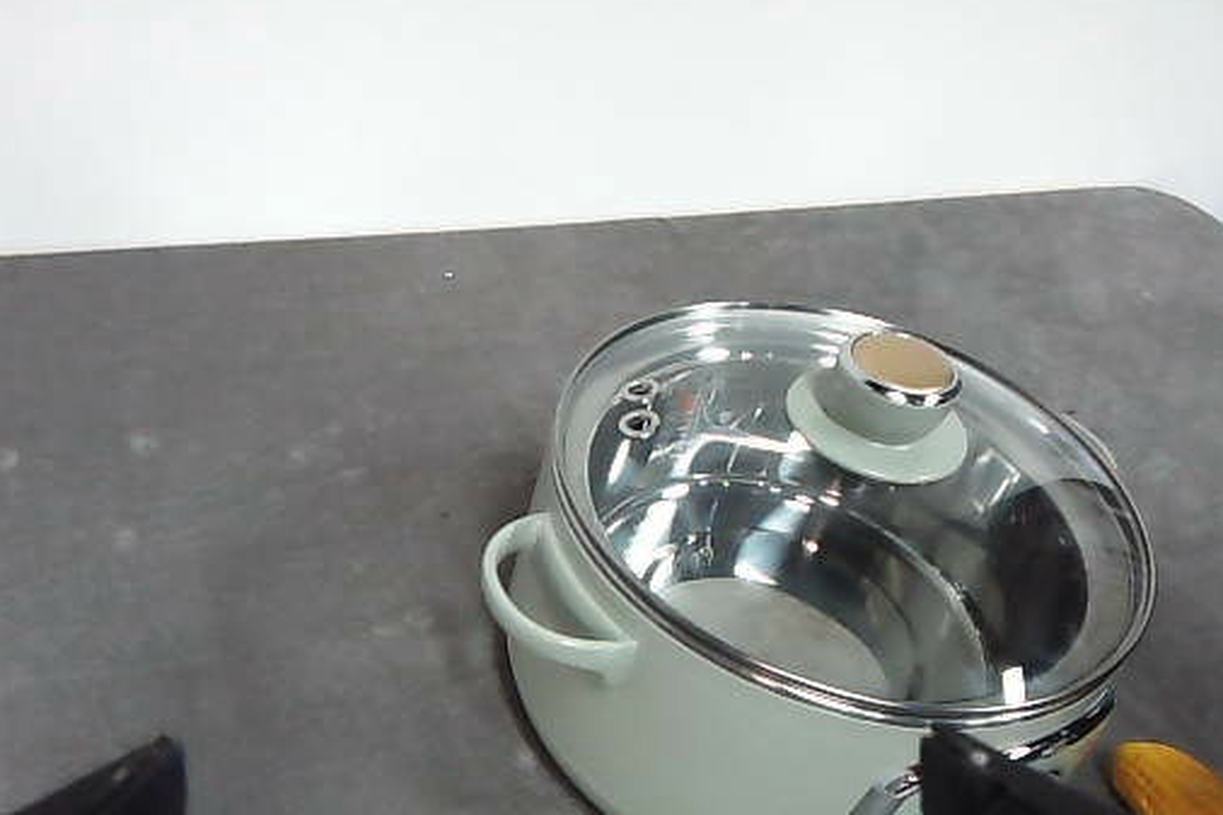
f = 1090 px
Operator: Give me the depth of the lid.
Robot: 0.521 metres.
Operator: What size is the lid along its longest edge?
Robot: 0.233 metres.
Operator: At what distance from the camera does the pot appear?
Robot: 0.536 metres.
